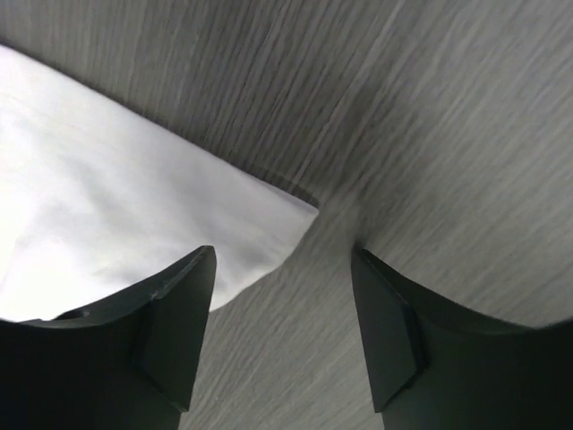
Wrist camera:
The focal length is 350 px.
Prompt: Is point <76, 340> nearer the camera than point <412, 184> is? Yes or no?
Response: Yes

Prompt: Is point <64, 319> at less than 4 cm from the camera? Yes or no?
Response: No

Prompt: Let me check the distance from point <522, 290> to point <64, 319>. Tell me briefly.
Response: Roughly 16.9 cm.

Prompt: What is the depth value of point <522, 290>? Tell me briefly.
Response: 15.1 cm or so.

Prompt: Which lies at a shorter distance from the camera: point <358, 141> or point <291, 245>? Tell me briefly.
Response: Point <358, 141> is in front.

